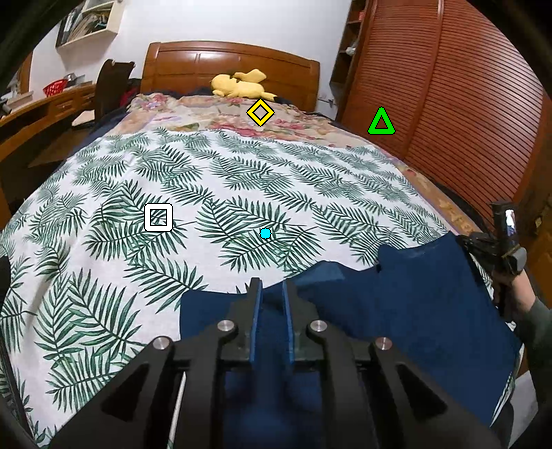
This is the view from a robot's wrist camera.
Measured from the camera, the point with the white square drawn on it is 30.0 centimeters away.
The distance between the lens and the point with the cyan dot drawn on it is 33.0 centimeters.
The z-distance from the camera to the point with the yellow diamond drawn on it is 115.4 centimeters.
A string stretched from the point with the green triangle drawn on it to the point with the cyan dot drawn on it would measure 125.0 centimeters.
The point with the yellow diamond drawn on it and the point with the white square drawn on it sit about 110.6 centimeters from each other.
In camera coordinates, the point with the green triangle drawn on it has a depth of 109.7 centimeters.
